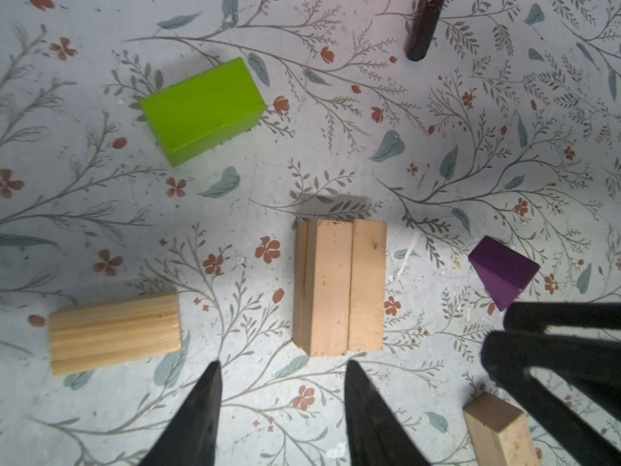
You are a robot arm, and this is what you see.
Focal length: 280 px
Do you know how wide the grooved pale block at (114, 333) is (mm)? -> 30 mm
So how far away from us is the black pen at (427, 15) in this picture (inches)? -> 8.6 in
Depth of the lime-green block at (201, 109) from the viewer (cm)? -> 14.9 cm
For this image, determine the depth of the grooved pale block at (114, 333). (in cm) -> 14.4 cm
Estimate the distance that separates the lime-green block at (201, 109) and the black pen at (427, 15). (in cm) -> 19.7 cm
